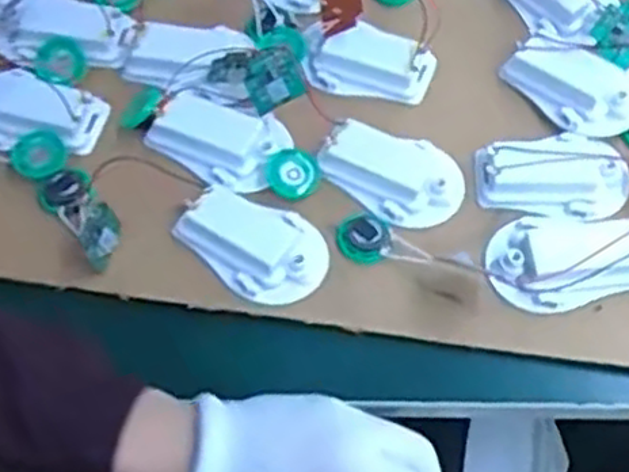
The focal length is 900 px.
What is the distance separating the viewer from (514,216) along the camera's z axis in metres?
0.47

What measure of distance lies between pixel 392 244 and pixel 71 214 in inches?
6.64

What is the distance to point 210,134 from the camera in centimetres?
48.5

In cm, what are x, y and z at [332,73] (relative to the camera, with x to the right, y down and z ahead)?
(1.0, -9.2, 51.4)

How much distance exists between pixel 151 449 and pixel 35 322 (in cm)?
9.2

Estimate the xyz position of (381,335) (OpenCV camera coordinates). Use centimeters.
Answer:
(3.4, 5.0, 44.8)

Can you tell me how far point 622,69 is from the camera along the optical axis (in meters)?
0.49

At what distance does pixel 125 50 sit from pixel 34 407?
0.774ft

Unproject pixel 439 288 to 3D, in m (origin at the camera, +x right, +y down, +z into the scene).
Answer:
(0.064, 0.027, 0.457)

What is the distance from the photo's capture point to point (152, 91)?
49.7 centimetres

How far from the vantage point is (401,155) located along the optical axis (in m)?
0.49

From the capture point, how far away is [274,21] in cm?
53.0

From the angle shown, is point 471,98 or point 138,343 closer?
point 138,343

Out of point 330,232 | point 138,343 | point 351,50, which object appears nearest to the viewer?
point 138,343

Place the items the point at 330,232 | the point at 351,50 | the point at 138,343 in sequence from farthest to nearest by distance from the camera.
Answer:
1. the point at 351,50
2. the point at 330,232
3. the point at 138,343

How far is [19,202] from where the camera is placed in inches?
18.53

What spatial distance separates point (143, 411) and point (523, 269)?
0.664ft

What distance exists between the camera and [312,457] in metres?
0.36

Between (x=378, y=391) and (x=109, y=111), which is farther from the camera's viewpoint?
(x=109, y=111)

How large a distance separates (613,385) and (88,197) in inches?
10.89

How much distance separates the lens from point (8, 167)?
0.48 meters

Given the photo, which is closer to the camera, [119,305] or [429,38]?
[119,305]
